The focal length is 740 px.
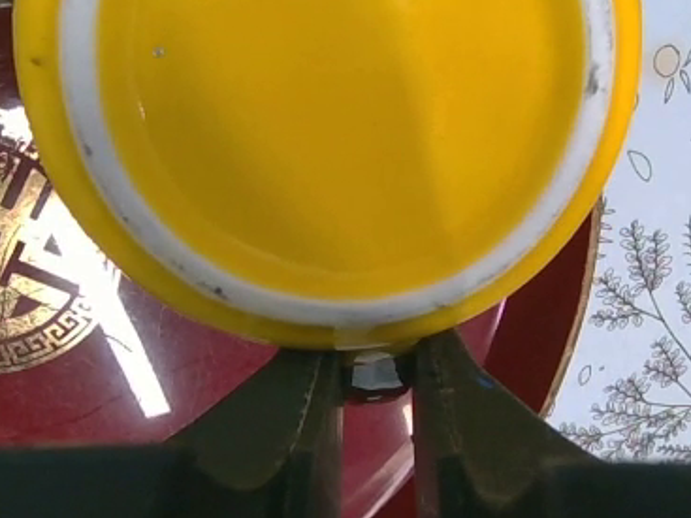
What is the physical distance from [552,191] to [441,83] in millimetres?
22

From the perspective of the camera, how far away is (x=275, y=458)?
2.93 inches

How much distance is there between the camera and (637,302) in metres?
0.22

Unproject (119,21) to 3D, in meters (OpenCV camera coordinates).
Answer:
(-0.028, -0.029, 0.092)

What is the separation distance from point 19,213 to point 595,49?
0.14m

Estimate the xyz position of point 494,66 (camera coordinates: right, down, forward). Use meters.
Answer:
(0.019, -0.025, 0.094)

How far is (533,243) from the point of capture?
0.10 metres

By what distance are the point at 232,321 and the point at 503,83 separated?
0.05 meters

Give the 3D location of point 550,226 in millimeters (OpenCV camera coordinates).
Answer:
(29, -5, 103)

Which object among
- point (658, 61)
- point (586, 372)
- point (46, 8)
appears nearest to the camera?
point (46, 8)

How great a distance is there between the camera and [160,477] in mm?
37

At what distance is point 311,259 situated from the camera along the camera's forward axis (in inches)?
4.00

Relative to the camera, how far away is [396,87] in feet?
0.31

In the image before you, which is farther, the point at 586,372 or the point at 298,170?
the point at 586,372

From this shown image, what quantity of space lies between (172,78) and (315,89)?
0.060 ft

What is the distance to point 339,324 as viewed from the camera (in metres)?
0.10

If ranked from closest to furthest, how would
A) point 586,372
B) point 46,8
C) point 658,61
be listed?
1. point 46,8
2. point 658,61
3. point 586,372

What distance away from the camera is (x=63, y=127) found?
9.6 centimetres

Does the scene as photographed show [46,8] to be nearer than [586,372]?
Yes

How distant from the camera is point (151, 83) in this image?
95mm

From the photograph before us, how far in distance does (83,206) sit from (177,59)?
0.079 ft

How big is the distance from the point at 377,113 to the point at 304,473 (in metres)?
0.05
